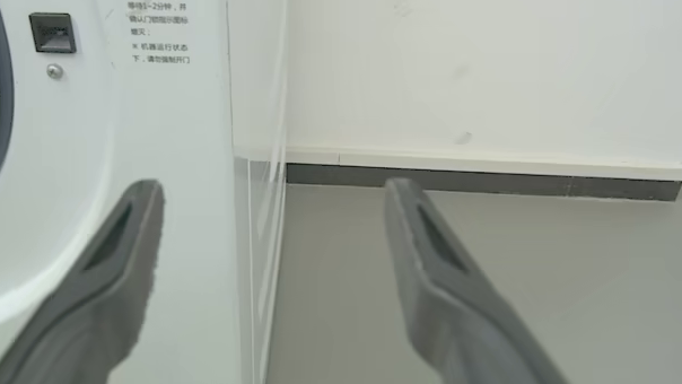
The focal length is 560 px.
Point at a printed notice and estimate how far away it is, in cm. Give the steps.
Pixel: (159, 5)
Edge pixels: (127, 18), (192, 12)
Size in the image = √((192 − 127)² + (18 − 12)²) = 65 px
Physical size ≈ 3.3 cm
Depth = focal length × physical size ÷ size in the image = 560 × 3.3 ÷ 65 = 28.4 cm
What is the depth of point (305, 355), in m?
0.729
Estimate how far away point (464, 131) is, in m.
0.963
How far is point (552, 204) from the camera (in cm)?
98.8
